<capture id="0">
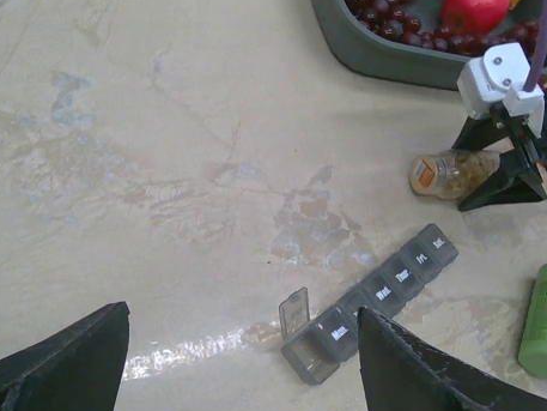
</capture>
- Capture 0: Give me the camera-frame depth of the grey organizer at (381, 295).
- around 387 millimetres
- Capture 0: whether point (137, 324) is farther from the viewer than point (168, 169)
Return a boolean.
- false
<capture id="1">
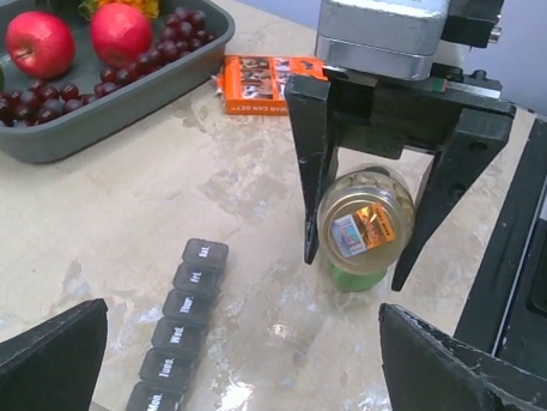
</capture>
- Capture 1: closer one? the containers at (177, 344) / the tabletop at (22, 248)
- the containers
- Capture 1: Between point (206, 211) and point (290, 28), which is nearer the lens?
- point (206, 211)
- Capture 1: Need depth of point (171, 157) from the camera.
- around 540 millimetres
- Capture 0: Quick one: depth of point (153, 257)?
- around 361 millimetres
